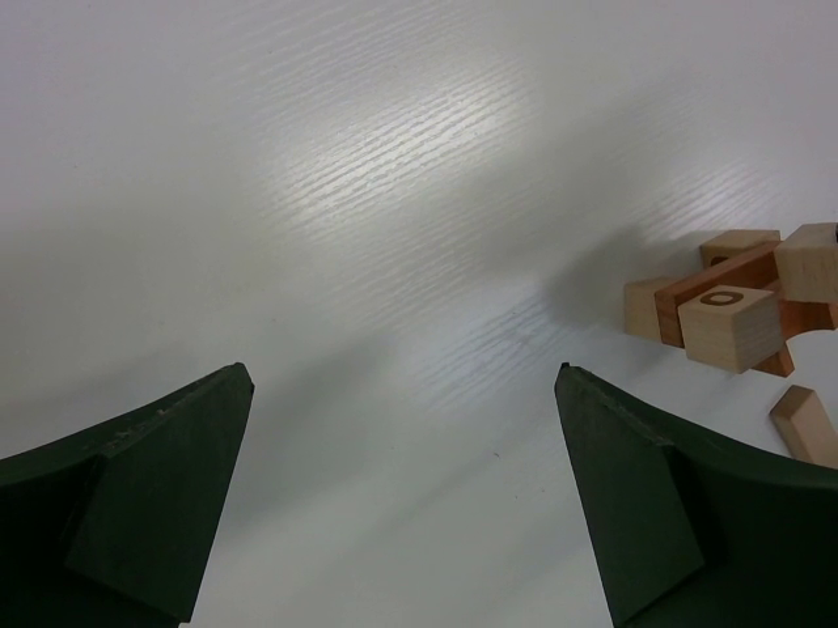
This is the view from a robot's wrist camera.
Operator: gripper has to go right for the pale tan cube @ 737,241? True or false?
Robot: true
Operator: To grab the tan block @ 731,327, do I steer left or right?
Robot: right
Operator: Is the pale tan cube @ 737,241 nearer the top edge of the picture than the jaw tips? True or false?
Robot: true
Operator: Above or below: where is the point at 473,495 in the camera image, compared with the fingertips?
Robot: below
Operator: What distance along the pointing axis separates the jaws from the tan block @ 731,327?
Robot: 5.9 centimetres
